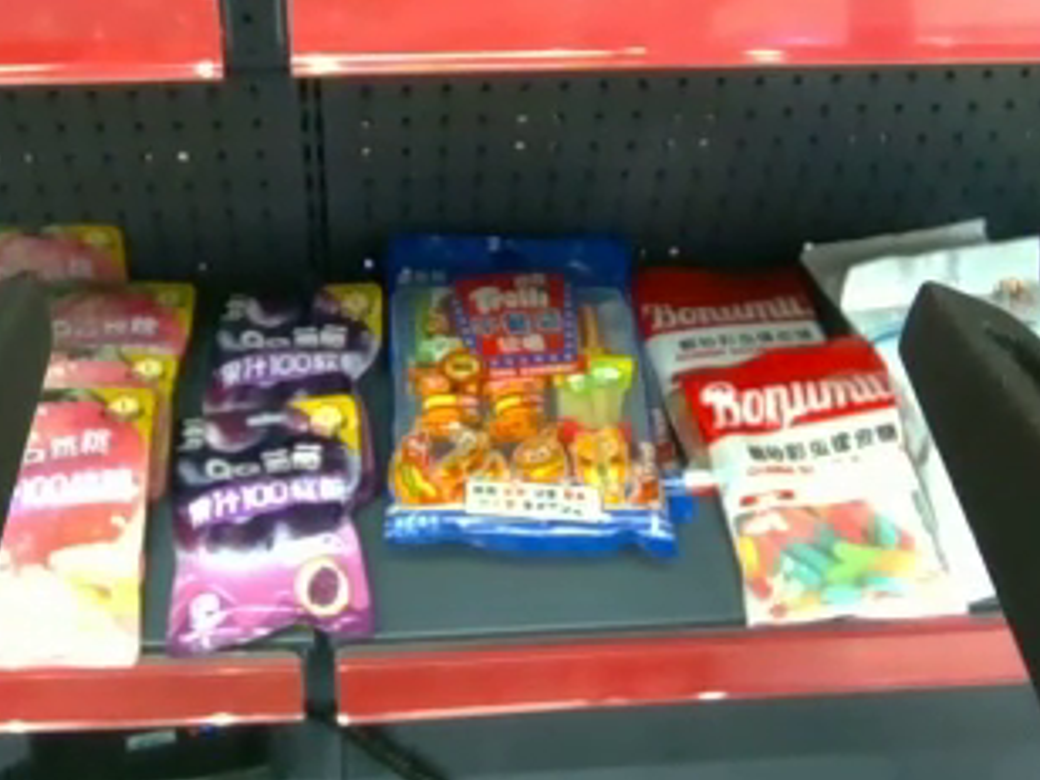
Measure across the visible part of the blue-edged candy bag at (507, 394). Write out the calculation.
Real size ≈ 15.0 cm
Edges: (398, 393), (648, 396)
Size in pixels = √((648 - 398)² + (396 - 393)²) = 250 px
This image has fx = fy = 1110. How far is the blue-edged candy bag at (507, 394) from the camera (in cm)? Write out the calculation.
Depth = focal length × real size / size in pixels = 1110 × 15.0 / 250 = 66.6 cm
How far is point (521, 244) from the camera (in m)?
0.738
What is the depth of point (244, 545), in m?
0.607
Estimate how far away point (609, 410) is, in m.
0.657
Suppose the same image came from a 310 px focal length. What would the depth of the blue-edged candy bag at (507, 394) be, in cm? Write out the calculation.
Depth = focal length × real size / size in pixels = 310 × 15.0 / 250 = 18.6 cm
